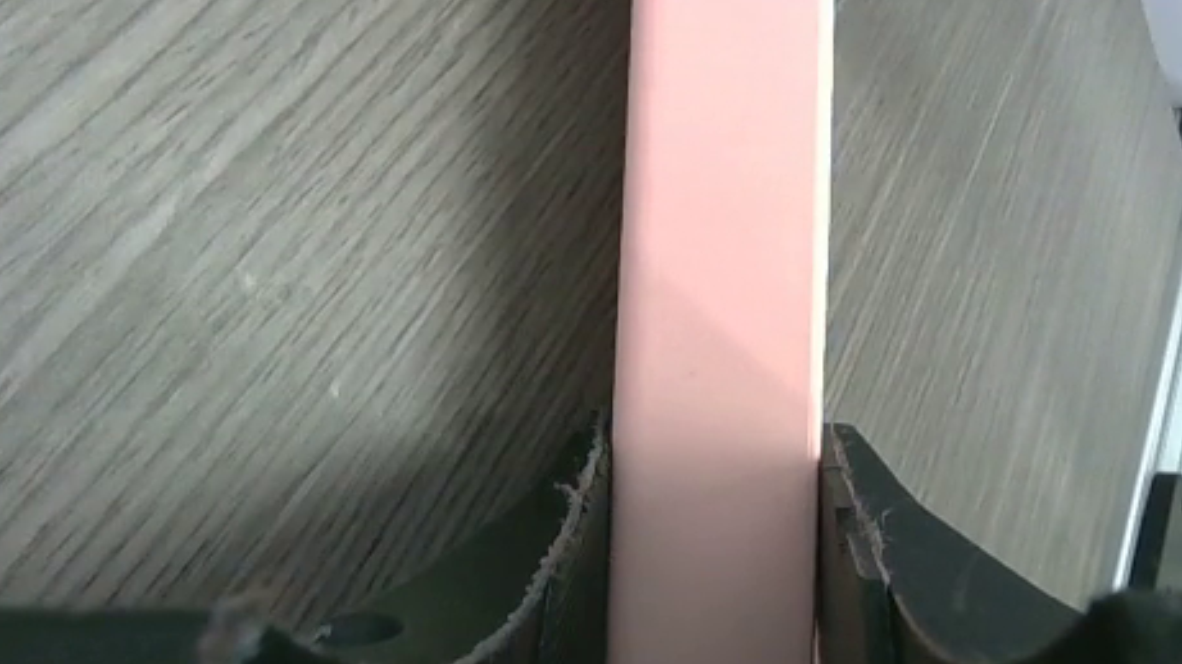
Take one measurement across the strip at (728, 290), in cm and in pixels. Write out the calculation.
Physical size ≈ 2.6 cm
Edges: (622, 287), (824, 293)
Apparent size = sqrt((824 - 622)^2 + (293 - 287)^2) = 202 px
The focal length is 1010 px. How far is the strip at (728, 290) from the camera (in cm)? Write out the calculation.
Distance = focal length * physical size / apparent size = 1010 * 2.6 / 202 = 13.0 cm
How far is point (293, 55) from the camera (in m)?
0.120
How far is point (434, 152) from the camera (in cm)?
13.6
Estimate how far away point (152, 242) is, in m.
0.107
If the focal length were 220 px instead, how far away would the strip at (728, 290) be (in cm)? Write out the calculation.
Distance = focal length * physical size / apparent size = 220 * 2.6 / 202 = 2.8 cm
